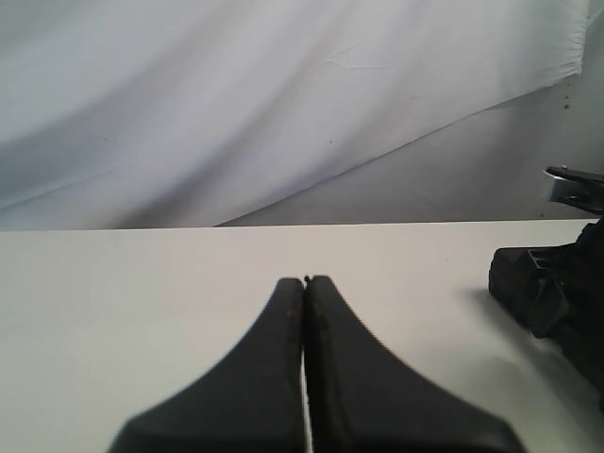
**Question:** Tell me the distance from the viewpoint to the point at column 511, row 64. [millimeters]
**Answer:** 971mm from the camera.

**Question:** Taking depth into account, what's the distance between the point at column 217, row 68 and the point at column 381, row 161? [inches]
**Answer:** Best guess: 15.3in.

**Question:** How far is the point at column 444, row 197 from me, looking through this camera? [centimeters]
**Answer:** It's 106.5cm away.

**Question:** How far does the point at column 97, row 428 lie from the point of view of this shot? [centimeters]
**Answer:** Somewhere near 35.9cm.

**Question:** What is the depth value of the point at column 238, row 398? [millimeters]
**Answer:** 63mm, roughly.

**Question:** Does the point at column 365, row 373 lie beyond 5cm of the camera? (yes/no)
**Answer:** yes

